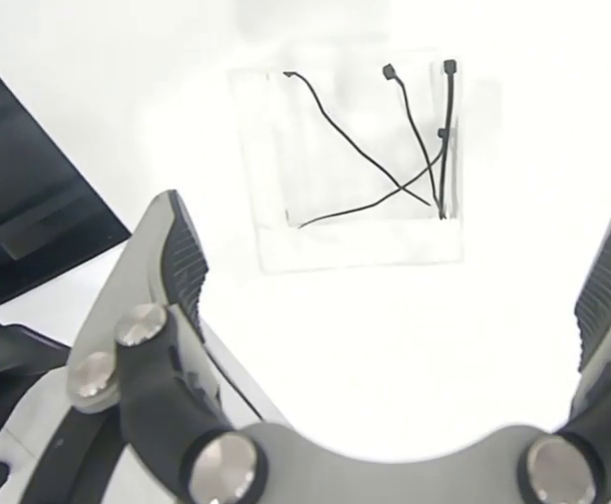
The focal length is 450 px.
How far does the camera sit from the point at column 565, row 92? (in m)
Depth: 0.188 m.
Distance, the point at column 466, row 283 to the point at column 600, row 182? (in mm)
Somewhere around 94 mm.
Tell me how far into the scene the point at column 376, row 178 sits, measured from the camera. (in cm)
23.2 cm.
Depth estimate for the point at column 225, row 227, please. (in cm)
Approximately 26.6 cm.
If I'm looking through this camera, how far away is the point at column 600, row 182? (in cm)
About 20.8 cm.
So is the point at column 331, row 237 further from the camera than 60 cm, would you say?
no
